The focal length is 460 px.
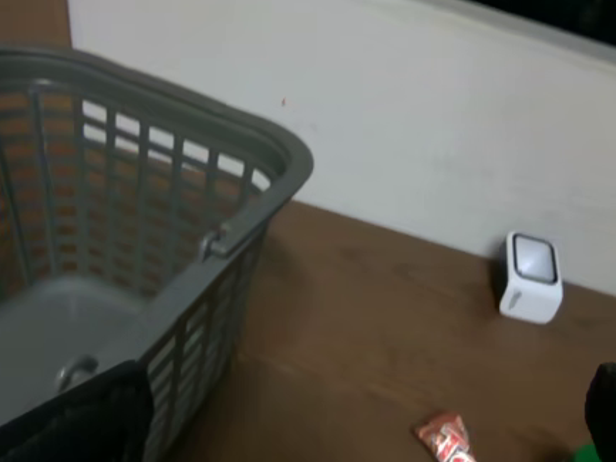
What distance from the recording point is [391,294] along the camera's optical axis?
26.06 inches

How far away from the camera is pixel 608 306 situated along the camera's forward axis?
28.77 inches

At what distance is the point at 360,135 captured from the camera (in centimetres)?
72.3

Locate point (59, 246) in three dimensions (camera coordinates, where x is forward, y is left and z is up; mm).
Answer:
(515, 256, -16)

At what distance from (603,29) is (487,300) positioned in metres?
0.44

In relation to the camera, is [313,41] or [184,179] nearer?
[184,179]

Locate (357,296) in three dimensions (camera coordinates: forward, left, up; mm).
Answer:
(647, -71, -92)

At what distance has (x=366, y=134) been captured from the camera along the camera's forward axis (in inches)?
28.34

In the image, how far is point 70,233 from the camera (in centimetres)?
50.8

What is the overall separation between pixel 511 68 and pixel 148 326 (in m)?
0.60

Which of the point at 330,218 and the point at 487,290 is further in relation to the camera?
the point at 330,218

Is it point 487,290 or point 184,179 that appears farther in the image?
point 487,290

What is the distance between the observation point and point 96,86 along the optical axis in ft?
1.38

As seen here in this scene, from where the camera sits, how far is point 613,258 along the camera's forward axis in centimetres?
72.1

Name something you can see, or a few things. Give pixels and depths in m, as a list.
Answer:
- white wall (406, 138): 0.707 m

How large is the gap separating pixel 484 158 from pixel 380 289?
26.0cm

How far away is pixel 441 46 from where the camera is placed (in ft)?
2.05

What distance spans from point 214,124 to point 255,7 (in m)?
0.35
